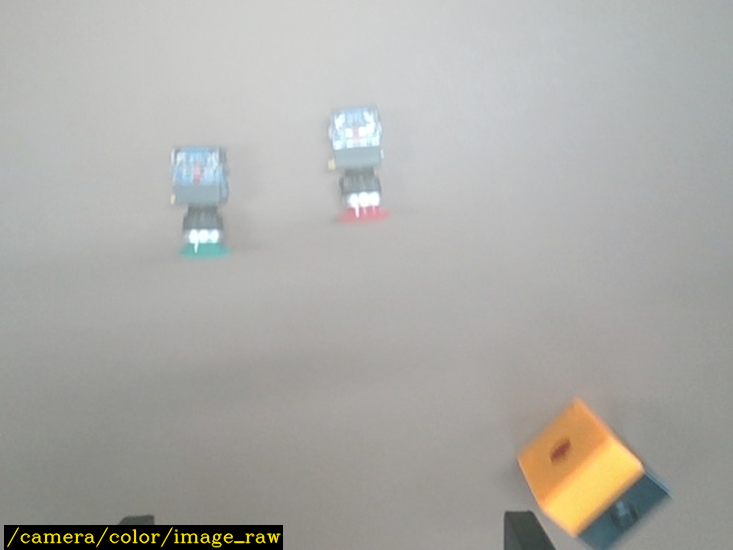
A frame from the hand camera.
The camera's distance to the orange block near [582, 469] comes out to 408 millimetres.
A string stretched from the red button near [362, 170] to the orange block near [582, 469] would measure 263 millimetres.
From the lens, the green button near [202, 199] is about 423 millimetres away.
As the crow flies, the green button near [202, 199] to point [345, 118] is 116 millimetres.
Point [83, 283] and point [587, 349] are 401 millimetres apart.
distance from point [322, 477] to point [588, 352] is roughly 242 millimetres
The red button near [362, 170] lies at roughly 425 millimetres from the camera.
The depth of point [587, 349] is 466 millimetres.
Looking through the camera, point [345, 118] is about 416 millimetres away.
